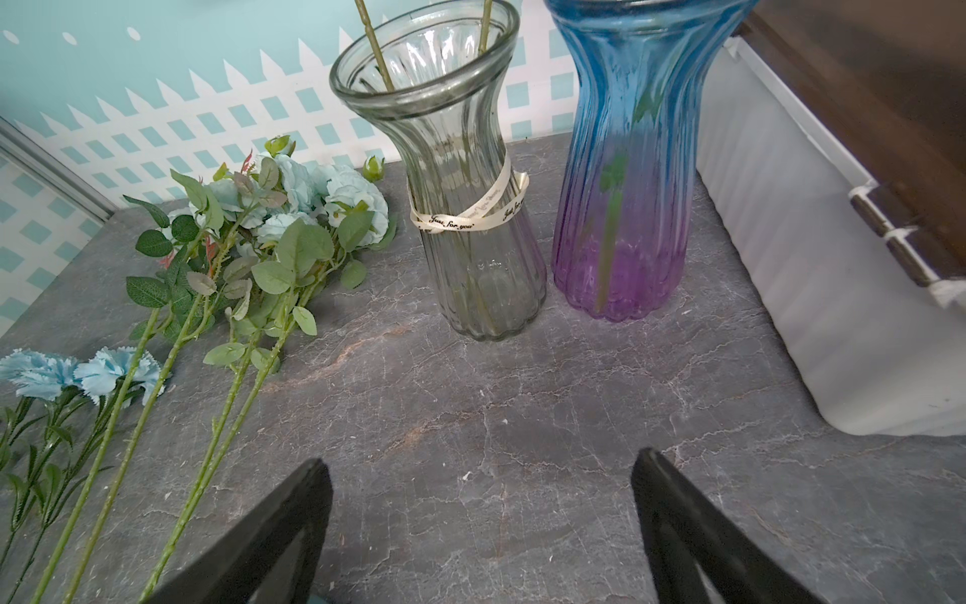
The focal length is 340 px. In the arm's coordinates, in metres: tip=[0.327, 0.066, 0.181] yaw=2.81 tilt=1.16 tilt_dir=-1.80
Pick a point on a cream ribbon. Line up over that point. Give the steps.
Cream ribbon: pixel (471, 214)
Going straight down, the gripper lands at: (533, 544)
Offset right in the picture ~ -0.011 m
Offset up in the picture ~ 0.148 m
Picture right, in the arm's axes = (cos(yaw), sin(yaw)) = (cos(2.81), sin(2.81)) = (-0.946, 0.326)
Picture up, in the arm's axes = (-sin(yaw), cos(yaw)) = (-0.326, -0.946)
Move = offset right * picture right + offset up * picture up = -0.011 * (-0.946, 0.326) + 0.148 * (-0.326, -0.946) = (-0.038, -0.144) m
Goal = tip + move = (0.327, 0.066) + (-0.038, -0.144) = (0.289, -0.078) m
Distance to move = sqrt((-0.038)**2 + (-0.144)**2) = 0.149 m
Lined up already (within 0.02 m)? 0.149 >= 0.02, so no
